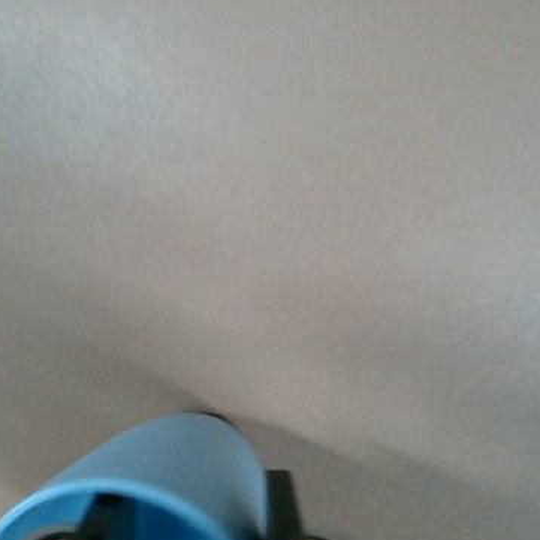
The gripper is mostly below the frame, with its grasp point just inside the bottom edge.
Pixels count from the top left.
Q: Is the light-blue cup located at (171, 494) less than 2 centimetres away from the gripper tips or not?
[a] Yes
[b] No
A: b
